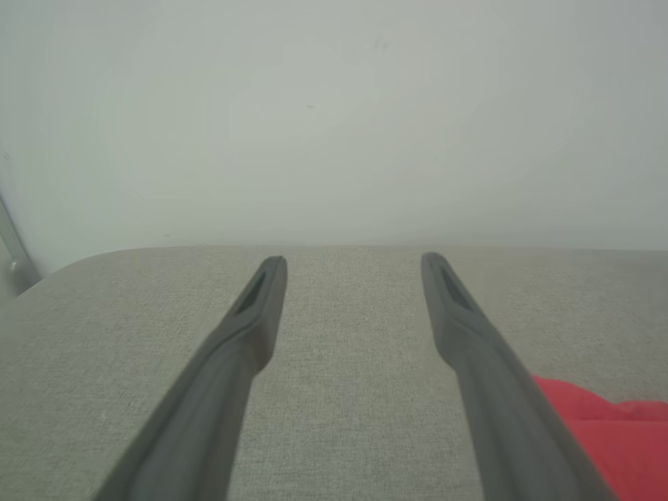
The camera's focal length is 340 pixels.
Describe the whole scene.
Two dark grey gripper fingers reach in from the bottom of the picture over a flat grey surface with a fine texture. A plain, pale wall or panel fills the upper part of the view. A bright red, soft-looking item is partly visible at the lower right, behind the right finger.
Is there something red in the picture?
Yes, something red is partly in view at the lower right.
What's the z-distance of the spot at pixel column 145, row 236 from the camera? Report lengths in centimetres. Roughly is fine.
68
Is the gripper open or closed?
The gripper is open, with a clear gap between its two fingers.
How far does the camera sit from the pale wall near column 373, row 105? Report lengths in centimetres. Roughly is fine.
54
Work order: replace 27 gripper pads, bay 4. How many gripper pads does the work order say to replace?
The work order says to replace 27 gripper pads.
